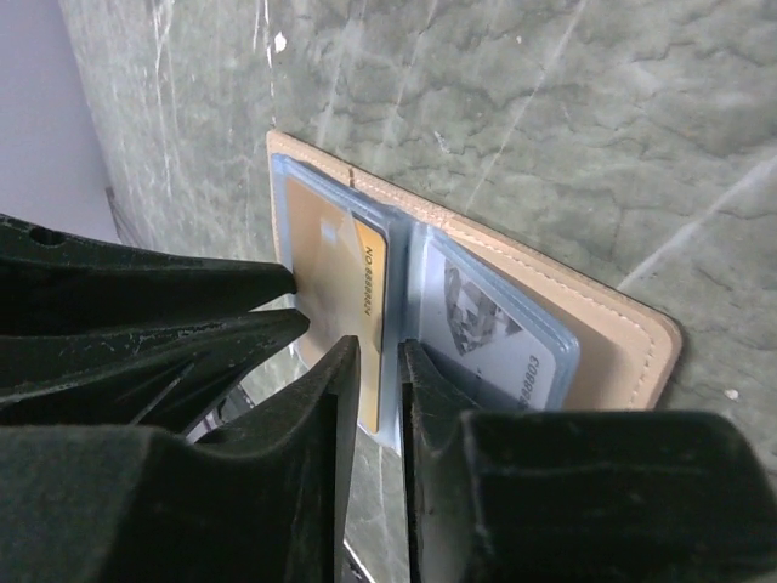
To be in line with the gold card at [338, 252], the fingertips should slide 0.6in left.
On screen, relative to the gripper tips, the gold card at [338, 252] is higher.
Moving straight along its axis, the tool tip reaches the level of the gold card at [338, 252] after 1.0in.
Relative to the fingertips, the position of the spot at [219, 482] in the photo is lower.
